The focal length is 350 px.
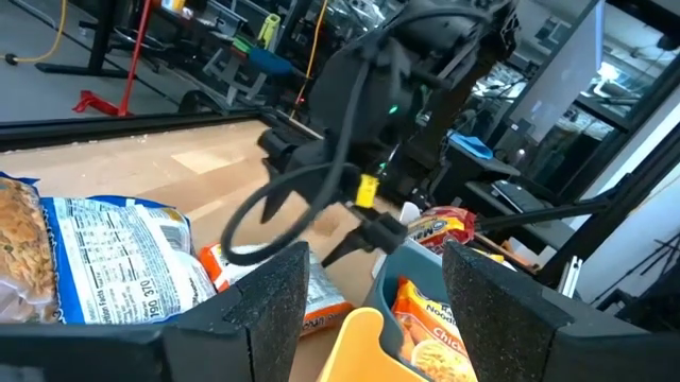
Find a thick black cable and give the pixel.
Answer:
[307,180]

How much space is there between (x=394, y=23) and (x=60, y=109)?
2225mm

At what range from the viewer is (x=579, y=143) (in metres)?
3.472

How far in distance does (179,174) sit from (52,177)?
5.26 inches

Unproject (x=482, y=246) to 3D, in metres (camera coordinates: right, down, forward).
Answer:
(0.327, 0.122, 0.802)

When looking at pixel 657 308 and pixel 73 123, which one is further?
pixel 657 308

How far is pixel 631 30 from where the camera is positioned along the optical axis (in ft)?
10.152

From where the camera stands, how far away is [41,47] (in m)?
2.285

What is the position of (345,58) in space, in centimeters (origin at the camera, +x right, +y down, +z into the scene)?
(0.2, -10.3, 26.0)

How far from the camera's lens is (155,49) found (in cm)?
303.6

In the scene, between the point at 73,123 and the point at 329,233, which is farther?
the point at 329,233

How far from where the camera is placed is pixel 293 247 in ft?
0.327

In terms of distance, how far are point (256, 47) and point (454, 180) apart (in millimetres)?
1514

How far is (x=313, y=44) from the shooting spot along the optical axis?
3053 mm

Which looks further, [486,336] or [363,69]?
[363,69]

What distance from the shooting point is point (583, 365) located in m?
0.050

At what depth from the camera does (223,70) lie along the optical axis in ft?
8.782

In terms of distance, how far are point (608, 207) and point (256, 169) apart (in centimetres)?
67.6
